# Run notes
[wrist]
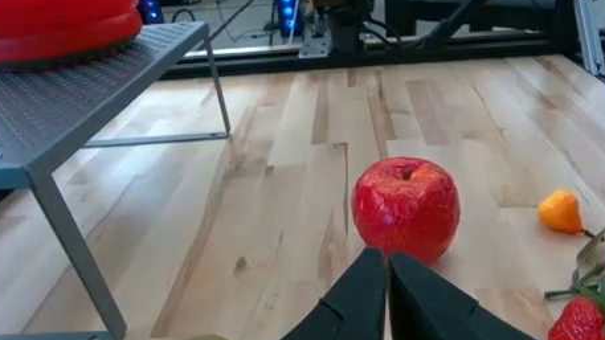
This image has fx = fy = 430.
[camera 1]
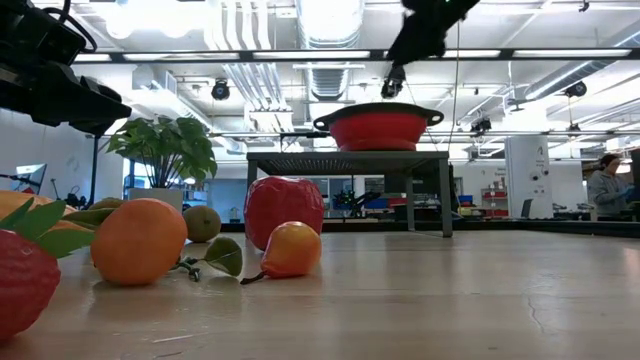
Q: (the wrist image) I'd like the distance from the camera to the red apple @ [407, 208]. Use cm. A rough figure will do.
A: Roughly 28 cm.
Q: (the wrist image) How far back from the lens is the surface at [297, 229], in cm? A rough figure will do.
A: Roughly 40 cm.
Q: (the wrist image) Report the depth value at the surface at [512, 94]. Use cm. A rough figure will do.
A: Roughly 58 cm.
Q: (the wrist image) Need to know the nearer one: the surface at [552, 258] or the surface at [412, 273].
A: The surface at [412, 273].
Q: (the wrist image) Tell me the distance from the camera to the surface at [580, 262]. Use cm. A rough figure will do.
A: Roughly 30 cm.
